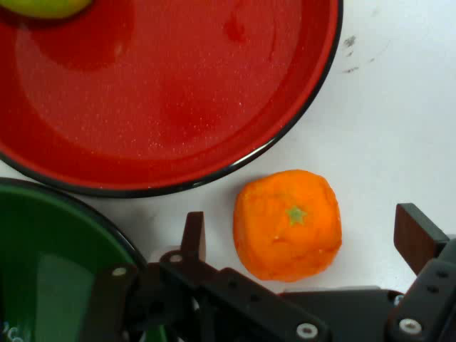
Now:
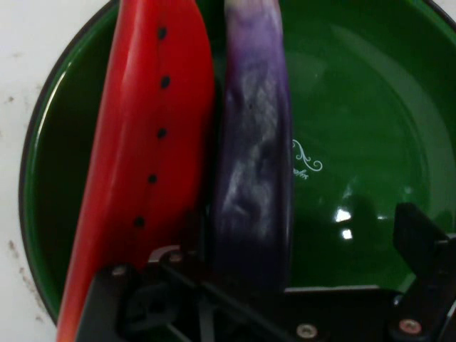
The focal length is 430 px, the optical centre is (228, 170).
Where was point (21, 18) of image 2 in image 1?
out of view
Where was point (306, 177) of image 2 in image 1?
out of view
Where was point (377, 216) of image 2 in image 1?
out of view
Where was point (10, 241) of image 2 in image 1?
out of view
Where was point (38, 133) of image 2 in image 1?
out of view
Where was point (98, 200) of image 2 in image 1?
out of view
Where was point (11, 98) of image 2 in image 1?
out of view
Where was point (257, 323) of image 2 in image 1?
on the gripper
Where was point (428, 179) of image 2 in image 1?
out of view
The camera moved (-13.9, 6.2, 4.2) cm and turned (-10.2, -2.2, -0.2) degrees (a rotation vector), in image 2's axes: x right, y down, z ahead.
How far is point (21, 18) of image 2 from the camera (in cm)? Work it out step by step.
In image 1: out of view, so can't triangulate
Estimated depth ≈ 22.8 cm
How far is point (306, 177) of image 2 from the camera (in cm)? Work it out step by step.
In image 1: out of view, so can't triangulate
Estimated depth ≈ 21.4 cm
